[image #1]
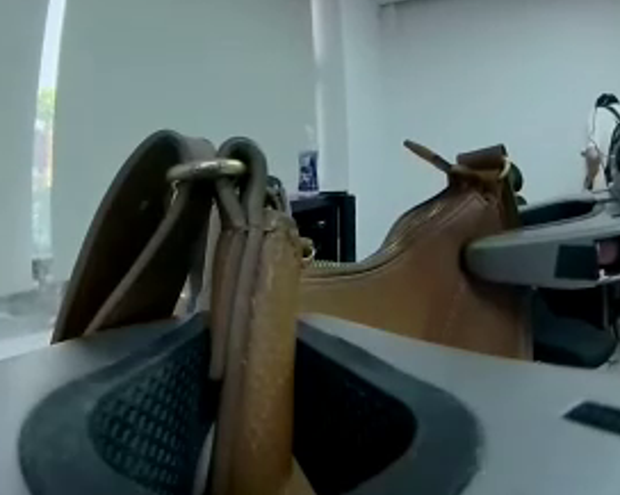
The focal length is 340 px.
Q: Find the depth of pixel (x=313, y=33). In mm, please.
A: 2176 millimetres
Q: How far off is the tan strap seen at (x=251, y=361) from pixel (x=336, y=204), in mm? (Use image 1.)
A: 1136 millimetres
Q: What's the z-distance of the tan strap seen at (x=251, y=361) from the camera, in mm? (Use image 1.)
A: 92 millimetres
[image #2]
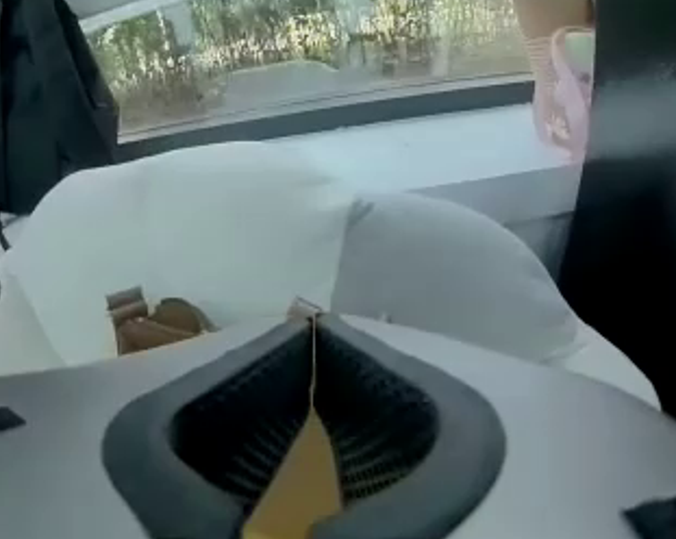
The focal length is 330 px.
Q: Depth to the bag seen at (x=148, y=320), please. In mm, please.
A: 294 millimetres
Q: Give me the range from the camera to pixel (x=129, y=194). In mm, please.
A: 347 millimetres
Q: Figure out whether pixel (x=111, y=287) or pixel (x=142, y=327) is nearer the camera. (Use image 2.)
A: Pixel (x=142, y=327)
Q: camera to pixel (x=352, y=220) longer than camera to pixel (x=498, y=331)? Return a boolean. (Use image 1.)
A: True
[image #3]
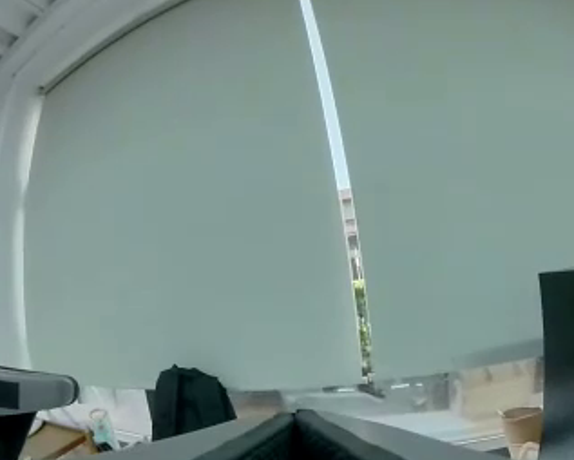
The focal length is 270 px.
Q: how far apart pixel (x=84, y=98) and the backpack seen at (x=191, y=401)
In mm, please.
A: 1595 millimetres
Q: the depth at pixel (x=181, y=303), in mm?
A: 903 millimetres
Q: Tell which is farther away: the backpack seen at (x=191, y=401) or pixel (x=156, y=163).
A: Pixel (x=156, y=163)
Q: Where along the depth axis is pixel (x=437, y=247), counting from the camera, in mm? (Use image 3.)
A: 708 millimetres
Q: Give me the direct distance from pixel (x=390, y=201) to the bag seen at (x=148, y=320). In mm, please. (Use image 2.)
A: 266 millimetres
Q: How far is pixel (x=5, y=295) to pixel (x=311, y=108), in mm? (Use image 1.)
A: 2010 millimetres
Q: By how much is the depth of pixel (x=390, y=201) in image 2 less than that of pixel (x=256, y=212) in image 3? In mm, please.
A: 549 millimetres
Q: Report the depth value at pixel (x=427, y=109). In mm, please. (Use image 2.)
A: 644 millimetres
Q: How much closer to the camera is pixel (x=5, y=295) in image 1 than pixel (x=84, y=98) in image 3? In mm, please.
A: 453 millimetres
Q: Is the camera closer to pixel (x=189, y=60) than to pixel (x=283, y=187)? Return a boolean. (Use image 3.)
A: False
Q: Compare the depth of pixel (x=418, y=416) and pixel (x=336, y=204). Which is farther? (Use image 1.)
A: Pixel (x=336, y=204)
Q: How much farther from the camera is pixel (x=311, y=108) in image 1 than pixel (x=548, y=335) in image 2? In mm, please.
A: 1911 millimetres
